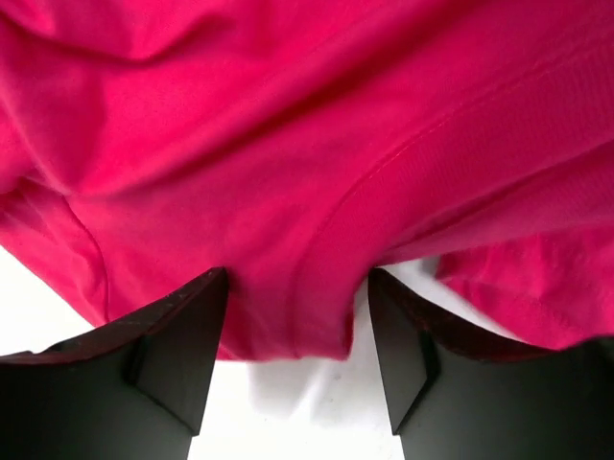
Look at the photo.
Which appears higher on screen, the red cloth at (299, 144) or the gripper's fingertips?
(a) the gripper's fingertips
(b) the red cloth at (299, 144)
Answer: b
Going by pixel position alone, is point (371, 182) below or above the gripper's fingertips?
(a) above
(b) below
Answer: a
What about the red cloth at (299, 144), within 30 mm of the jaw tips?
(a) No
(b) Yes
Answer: a
